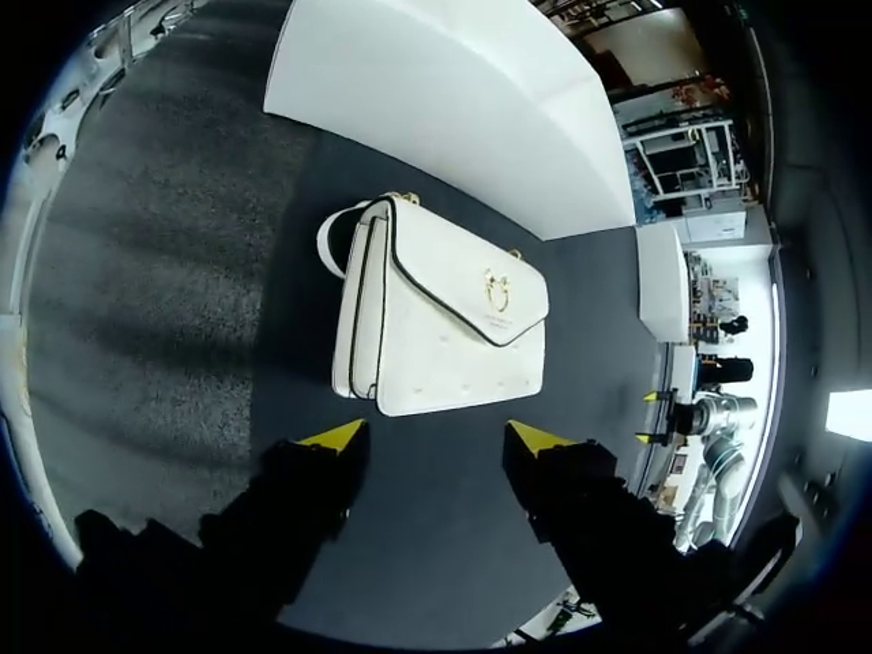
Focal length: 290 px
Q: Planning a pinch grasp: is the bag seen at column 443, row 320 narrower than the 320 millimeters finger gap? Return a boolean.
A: true
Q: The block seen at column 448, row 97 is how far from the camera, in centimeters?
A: Roughly 15.9 centimeters.
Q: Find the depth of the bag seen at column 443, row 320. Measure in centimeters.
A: 18.7 centimeters, roughly.
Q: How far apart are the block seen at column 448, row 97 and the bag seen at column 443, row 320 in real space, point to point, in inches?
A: Just about 6.4 inches.
